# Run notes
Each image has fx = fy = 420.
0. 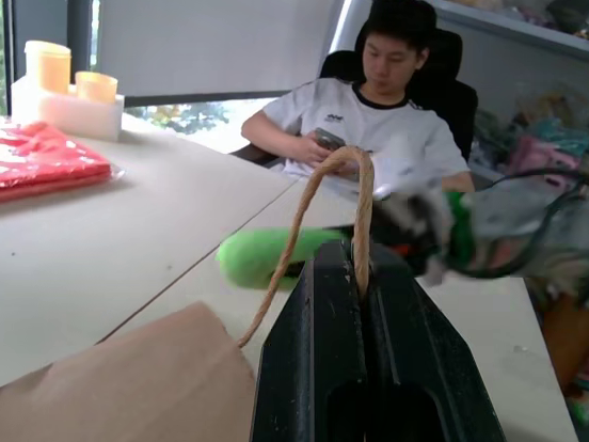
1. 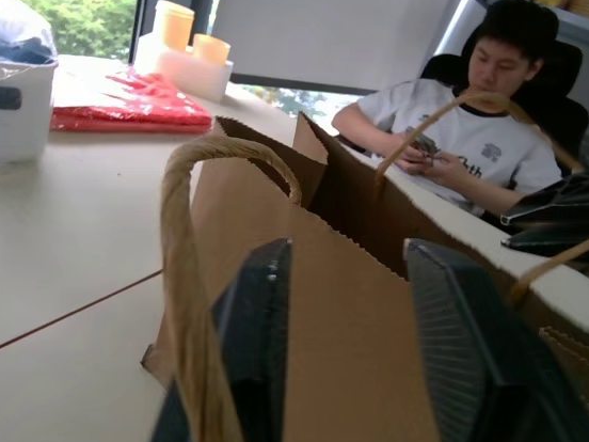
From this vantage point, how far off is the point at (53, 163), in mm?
405 mm
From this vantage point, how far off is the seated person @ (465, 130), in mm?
1054 mm
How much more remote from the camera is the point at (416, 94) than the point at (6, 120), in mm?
820 mm
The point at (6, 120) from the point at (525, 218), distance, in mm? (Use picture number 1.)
364 mm
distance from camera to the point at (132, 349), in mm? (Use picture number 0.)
296 mm
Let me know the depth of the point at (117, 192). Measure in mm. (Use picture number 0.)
521 mm
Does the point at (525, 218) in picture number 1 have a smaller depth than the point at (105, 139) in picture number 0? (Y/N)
Y
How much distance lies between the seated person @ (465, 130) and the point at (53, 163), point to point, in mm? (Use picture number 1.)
944 mm
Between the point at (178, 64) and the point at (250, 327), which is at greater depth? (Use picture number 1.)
the point at (178, 64)
